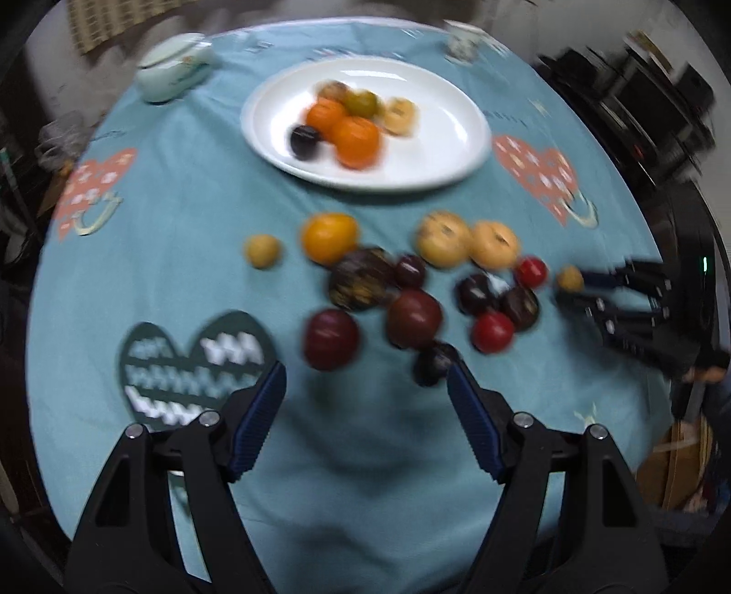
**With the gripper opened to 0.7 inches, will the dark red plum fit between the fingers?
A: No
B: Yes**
A

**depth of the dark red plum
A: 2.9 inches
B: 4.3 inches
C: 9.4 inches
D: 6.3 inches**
D

